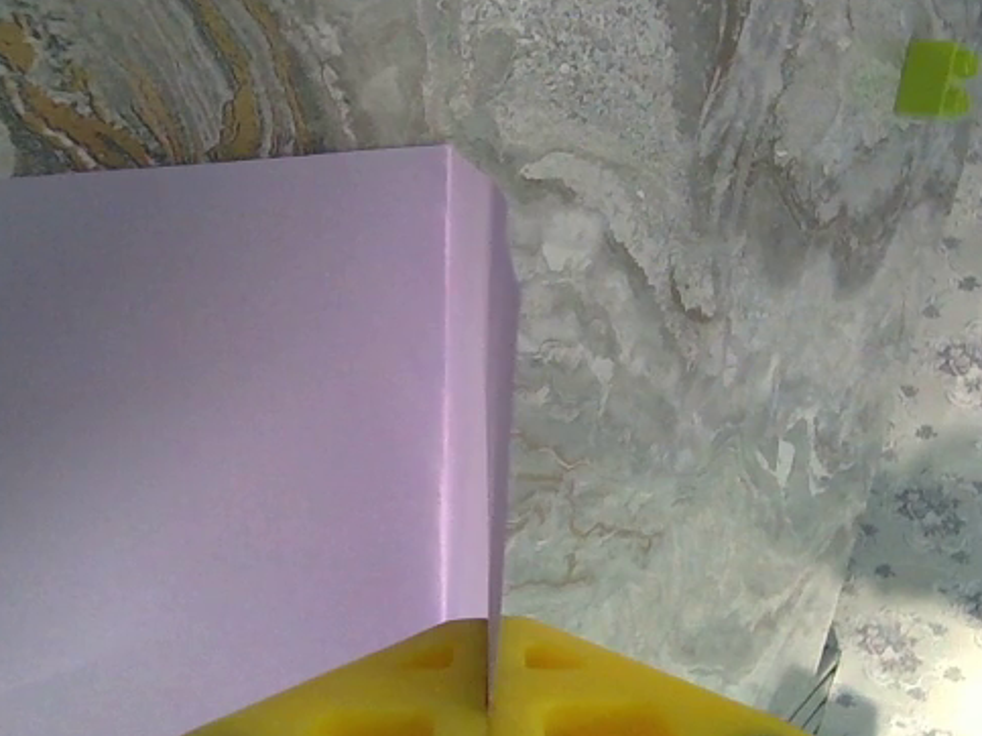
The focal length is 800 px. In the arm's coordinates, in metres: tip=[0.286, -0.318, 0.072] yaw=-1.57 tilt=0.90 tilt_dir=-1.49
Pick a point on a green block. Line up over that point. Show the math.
Green block: pixel (934, 78)
Where the gripper would land: (201, 498)
Gap right in the image: about 0.359 m
Gap up in the image: about 0.052 m
Image right, in the arm's axes = (cos(yaw), sin(yaw)) = (cos(-1.57), sin(-1.57)) = (0.001, -1.000)
Image up, in the arm's axes = (-sin(yaw), cos(yaw)) = (1.000, 0.001)
Move = gap right * image right + gap up * image up = 0.359 * (0.001, -1.000) + 0.052 * (1.000, 0.001) = (0.052, -0.359) m
Target = tip + move = (0.286, -0.318) + (0.052, -0.359) = (0.338, -0.677) m
Distance to move = sqrt(0.052^2 + (-0.359)^2) = 0.363 m
Already lined up (within 0.02 m)? 0.363 >= 0.02, so no
